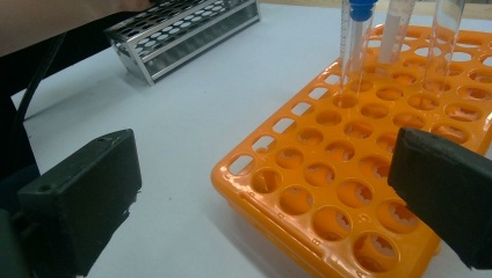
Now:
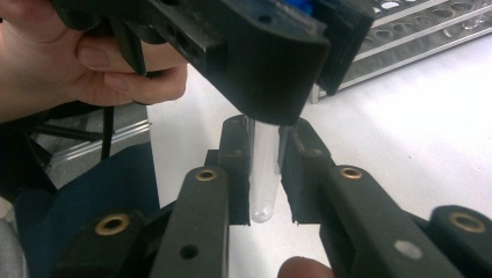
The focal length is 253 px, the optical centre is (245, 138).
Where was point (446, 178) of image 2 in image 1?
[222, 95]
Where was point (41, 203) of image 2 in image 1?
out of view
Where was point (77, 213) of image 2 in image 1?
out of view
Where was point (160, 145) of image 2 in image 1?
[39, 145]
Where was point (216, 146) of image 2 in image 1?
[84, 130]
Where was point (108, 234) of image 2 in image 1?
on the gripper
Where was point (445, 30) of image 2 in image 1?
[222, 24]
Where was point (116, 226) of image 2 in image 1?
on the gripper
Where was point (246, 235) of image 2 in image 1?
hidden
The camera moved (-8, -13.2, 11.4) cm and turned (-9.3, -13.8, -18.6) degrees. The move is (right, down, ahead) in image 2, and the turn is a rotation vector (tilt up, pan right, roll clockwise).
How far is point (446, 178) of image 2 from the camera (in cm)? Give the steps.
Match in image 1: (222, 95)
Lens distortion: small
With the camera's turn undone = (222, 95) rotated by (9.3, 13.8, 18.6) degrees = (306, 55)
Shift in x = 306 - 446 = -140 px
Pixels from centre = 306 - 245 = 61 px
Depth = (focal length * move right - pixels from centre * move ahead) / shift = (253 * (-8) - 61 * 11.4) / (-140) = (-2024 - 695.4) / (-140) = -2719.4 / (-140) = 19.4 cm
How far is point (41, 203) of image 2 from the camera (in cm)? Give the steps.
Match in image 1: out of view, so can't triangulate
Estimated depth ~ 30.1 cm
